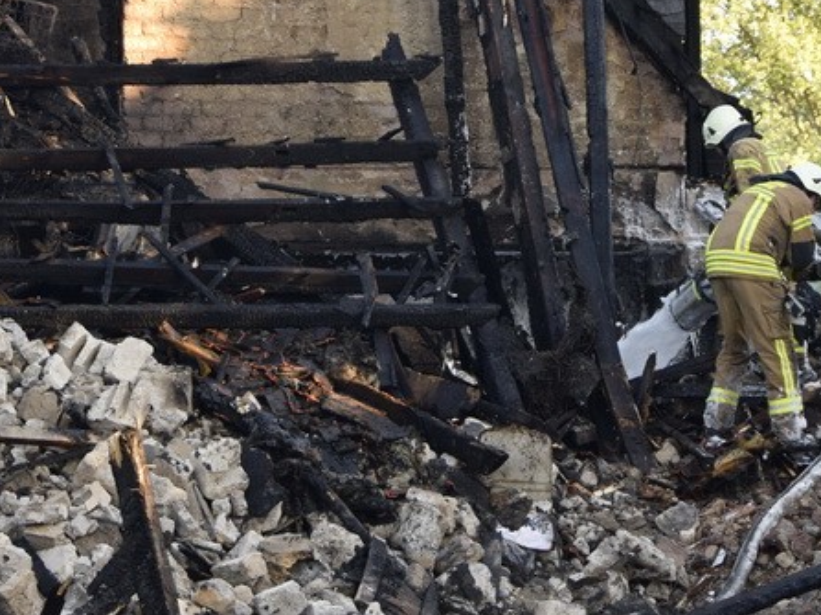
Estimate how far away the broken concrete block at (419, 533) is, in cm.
857.0
